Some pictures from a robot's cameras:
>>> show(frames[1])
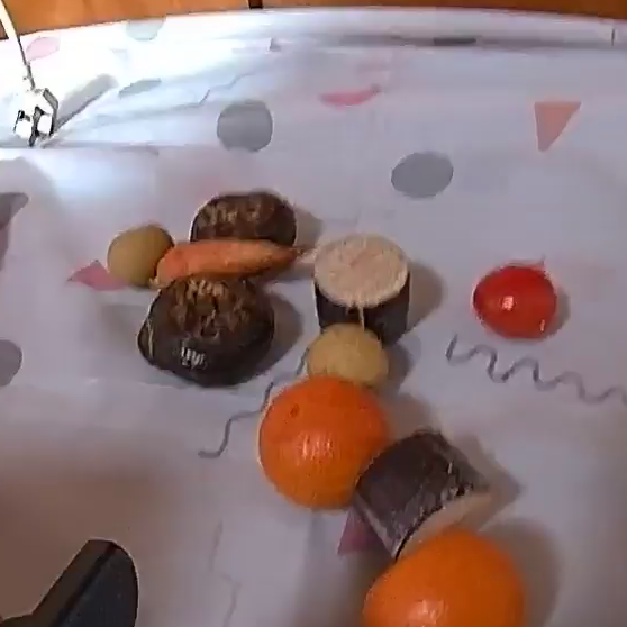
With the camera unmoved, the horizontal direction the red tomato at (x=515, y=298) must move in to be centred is left.
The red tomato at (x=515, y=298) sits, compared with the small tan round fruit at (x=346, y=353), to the right in the photo.
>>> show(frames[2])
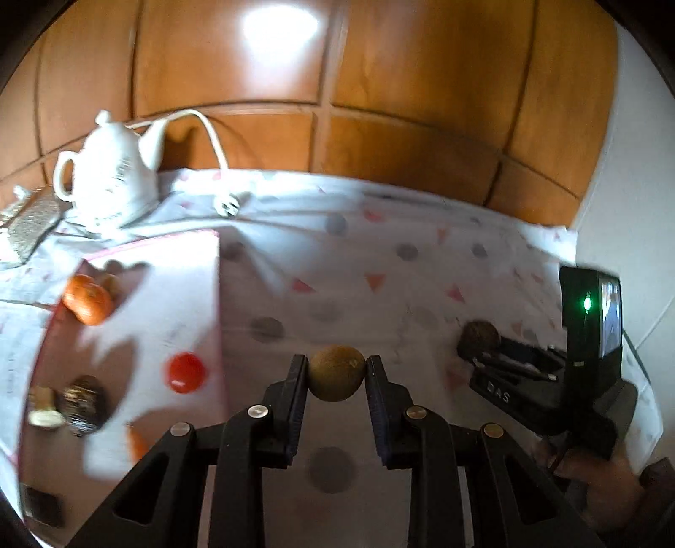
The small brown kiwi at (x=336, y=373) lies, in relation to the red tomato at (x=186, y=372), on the right side of it in the image.
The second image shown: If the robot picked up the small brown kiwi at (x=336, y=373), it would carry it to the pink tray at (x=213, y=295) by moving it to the left in the frame.
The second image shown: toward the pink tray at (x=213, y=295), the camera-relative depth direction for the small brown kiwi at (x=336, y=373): farther
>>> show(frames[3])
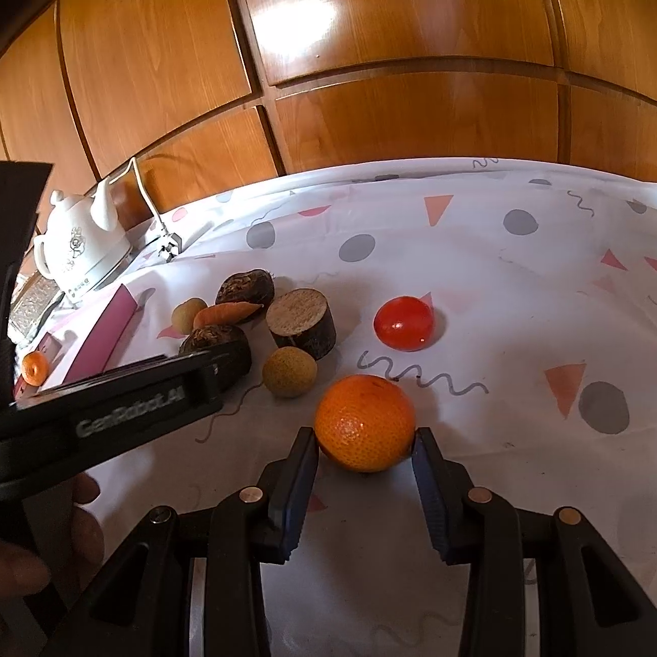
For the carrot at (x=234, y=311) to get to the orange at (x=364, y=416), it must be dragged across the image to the right.
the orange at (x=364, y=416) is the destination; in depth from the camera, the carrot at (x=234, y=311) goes closer
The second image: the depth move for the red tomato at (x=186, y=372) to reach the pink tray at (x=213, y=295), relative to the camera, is farther
